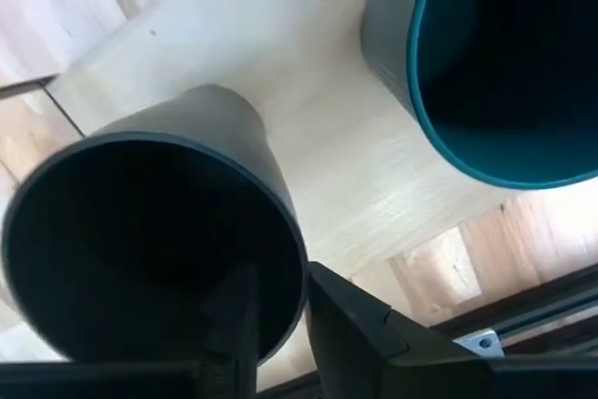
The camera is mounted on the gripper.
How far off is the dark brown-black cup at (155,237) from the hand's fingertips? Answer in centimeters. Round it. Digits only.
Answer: 8
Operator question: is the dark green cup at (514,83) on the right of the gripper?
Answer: Yes.
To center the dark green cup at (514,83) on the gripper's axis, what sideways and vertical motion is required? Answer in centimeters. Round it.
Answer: right 9; up 5
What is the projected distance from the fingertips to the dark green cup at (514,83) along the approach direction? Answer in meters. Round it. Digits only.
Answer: 0.06
